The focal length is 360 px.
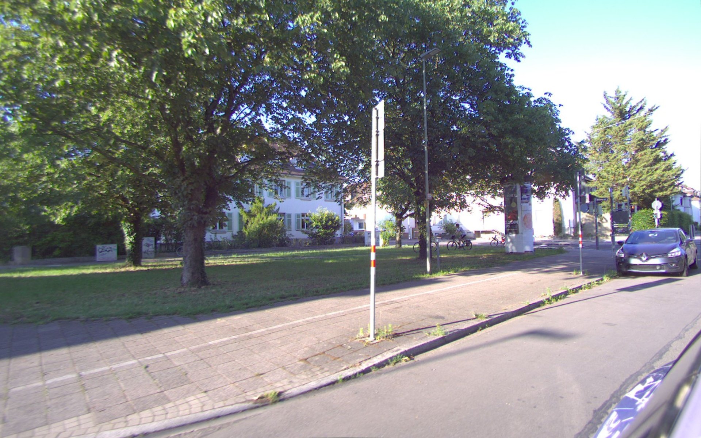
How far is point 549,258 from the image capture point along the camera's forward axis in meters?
16.1

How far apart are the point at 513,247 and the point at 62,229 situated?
27033 mm

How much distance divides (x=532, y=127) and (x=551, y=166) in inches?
308

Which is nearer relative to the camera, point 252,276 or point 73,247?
point 252,276

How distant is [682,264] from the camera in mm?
10662

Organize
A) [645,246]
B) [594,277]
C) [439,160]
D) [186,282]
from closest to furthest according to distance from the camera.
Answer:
1. [186,282]
2. [594,277]
3. [645,246]
4. [439,160]

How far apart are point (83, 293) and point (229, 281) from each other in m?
3.65

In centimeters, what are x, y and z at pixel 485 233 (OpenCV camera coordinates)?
(2072, 262, 5386)

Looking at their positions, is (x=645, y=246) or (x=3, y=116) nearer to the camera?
(x=3, y=116)

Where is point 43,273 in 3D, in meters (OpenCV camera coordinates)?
(-12.69, 2.37, 15.20)

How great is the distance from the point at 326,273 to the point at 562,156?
16.3 m

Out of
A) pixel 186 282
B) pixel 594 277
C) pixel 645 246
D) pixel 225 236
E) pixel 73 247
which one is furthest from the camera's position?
pixel 225 236

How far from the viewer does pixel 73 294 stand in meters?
9.15

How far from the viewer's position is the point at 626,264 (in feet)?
37.9

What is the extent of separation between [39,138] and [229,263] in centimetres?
1052

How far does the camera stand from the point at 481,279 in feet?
33.9

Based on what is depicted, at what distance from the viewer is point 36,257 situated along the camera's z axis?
22262 mm

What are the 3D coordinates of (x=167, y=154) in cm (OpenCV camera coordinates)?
(-465, -152, 947)

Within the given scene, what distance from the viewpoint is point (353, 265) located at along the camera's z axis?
15.0m

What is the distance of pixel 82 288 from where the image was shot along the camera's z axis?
10185mm

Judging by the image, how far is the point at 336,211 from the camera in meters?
42.1

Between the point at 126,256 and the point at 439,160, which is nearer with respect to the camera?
the point at 439,160

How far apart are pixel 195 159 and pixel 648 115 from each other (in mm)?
51441
